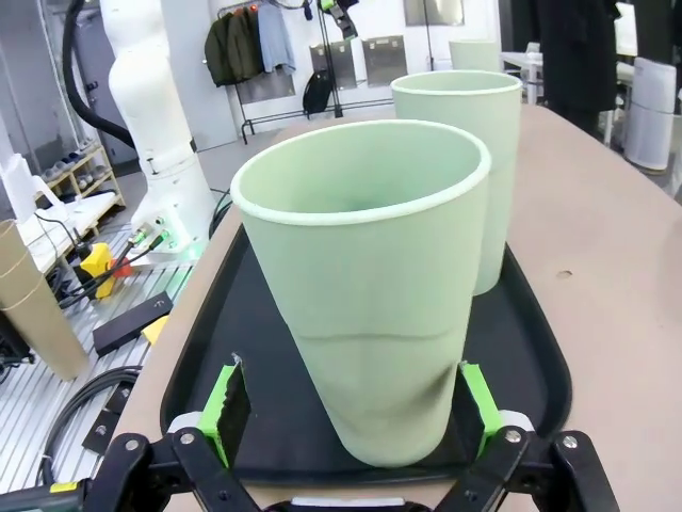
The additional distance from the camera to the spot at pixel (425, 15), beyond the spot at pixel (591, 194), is 2.83m.
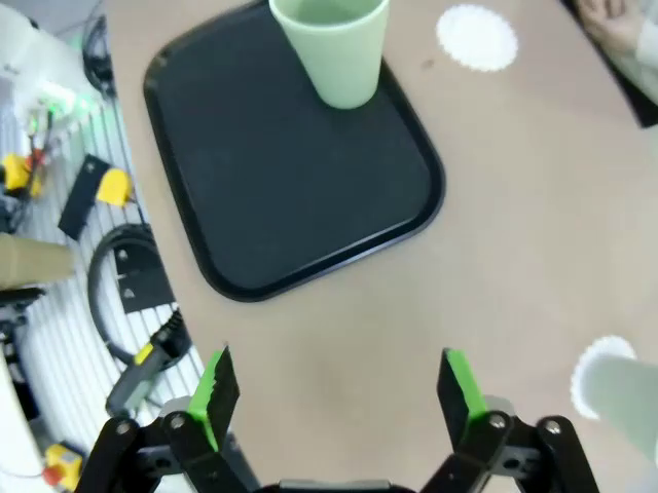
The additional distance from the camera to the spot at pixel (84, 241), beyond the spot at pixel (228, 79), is 0.17m.
